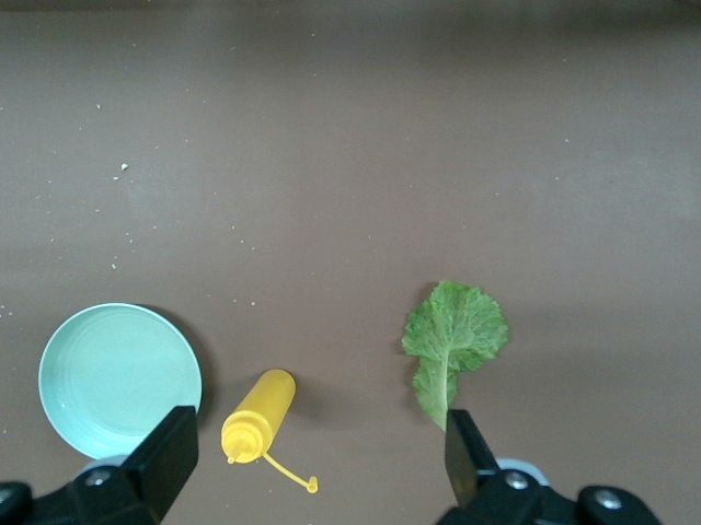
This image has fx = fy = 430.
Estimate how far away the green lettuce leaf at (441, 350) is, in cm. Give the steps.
Real size ≈ 14.0 cm
Edge pixels: (415, 387), (483, 292)
Size in the image = √((483 − 415)² + (387 − 292)²) = 117 px
Depth = focal length × real size ÷ size in the image = 430 × 14.0 ÷ 117 = 51.5 cm
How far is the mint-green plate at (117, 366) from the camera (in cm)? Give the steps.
Real size ≈ 19.1 cm
Edge pixels: (48, 418), (179, 333)
Size in the image = √((179 − 48)² + (418 − 333)²) = 156 px
Depth = focal length × real size ÷ size in the image = 430 × 19.1 ÷ 156 = 52.6 cm
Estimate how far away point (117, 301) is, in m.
0.524
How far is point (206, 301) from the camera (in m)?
0.522
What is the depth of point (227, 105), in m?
0.504
